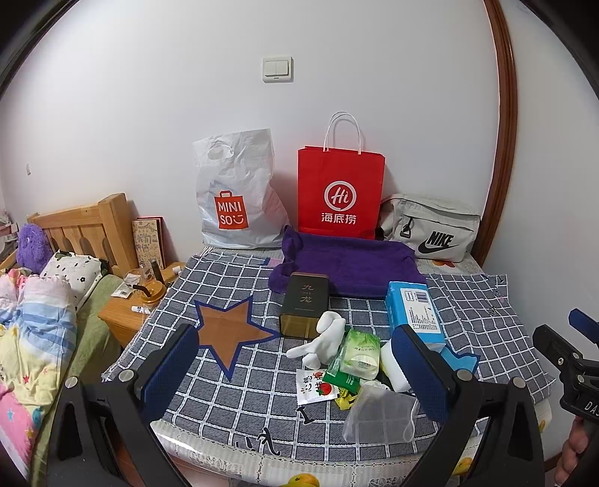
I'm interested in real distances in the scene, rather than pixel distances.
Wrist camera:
A straight line from the spot at pixel x=248, y=326 to the spot at pixel x=163, y=252 would be 647 mm long.
In this image, the depth of the spot at pixel x=426, y=237 is roughly 588 mm.
The depth at the spot at pixel x=163, y=252 is 844 mm.
Between the spot at pixel x=248, y=326 and the spot at pixel x=162, y=178, the nearer to the camera turns out to be the spot at pixel x=248, y=326.
From the viewpoint of this photo, the spot at pixel x=424, y=329 is 337 mm away.
The camera sees the spot at pixel x=471, y=351 at a depth of 329 mm.
